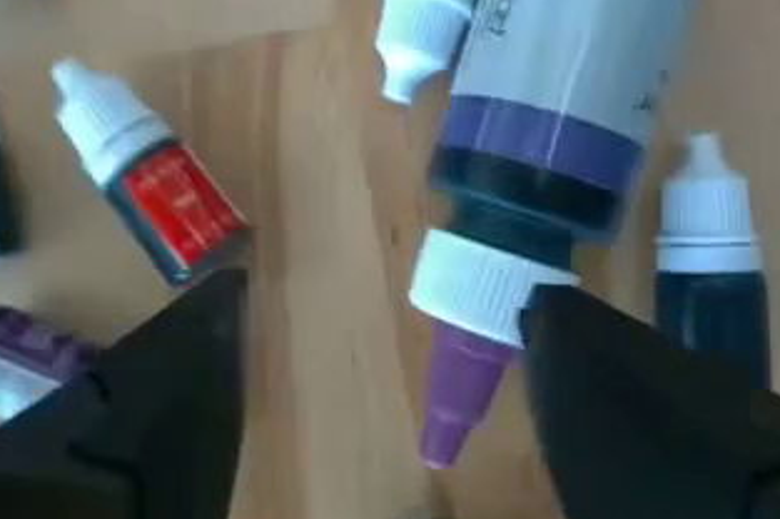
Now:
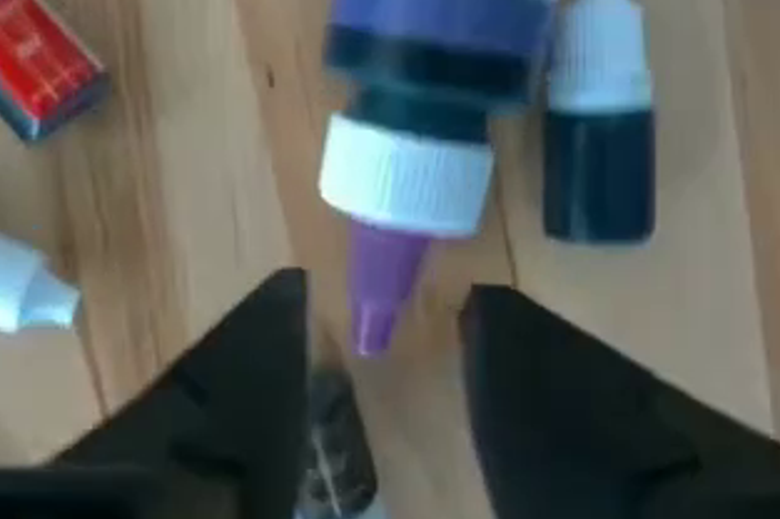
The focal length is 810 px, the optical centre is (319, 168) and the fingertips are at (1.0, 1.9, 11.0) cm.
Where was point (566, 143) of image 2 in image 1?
[678, 305]
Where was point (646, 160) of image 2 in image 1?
[759, 322]
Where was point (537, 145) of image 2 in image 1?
[648, 305]
